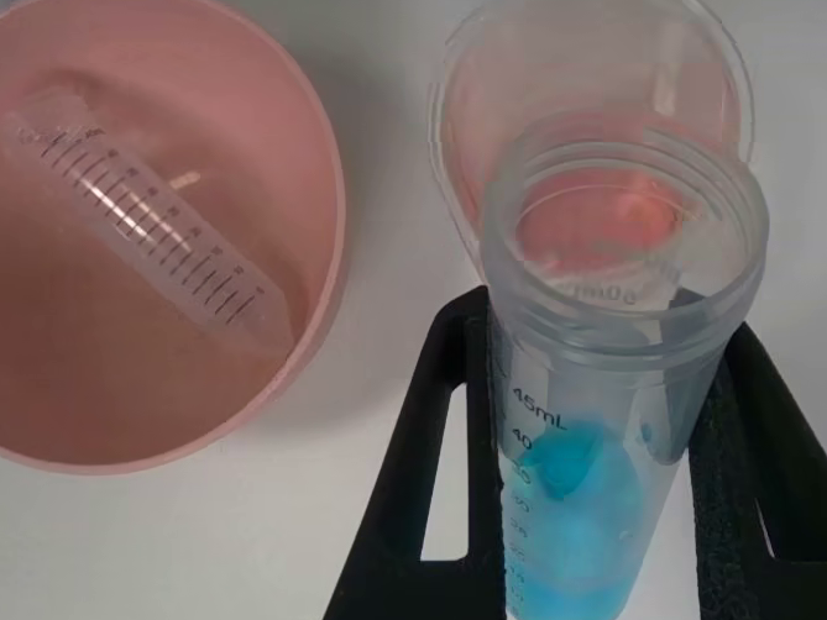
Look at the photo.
Question: After a horizontal flip of the image, would the empty graduated tube at (140, 227) sit on the left side of the blue tube at (572, 521)?
Answer: No

Question: Suppose the robot spins its wrist half a turn around the camera's viewing axis. Would the blue tube at (572, 521) then appear right or left of the empty graduated tube at (140, 227)?
Answer: Left

Question: Does a band rising from the image's bottom edge touch the blue tube at (572, 521) before it touches the empty graduated tube at (140, 227)?
Answer: Yes

Question: Does the blue tube at (572, 521) fail to be nearer the camera than the empty graduated tube at (140, 227)?
Answer: No

Question: If you crop this photo from the bottom edge upward, is the blue tube at (572, 521) the last of the two to be cut away, compared with the empty graduated tube at (140, 227)?
Answer: No

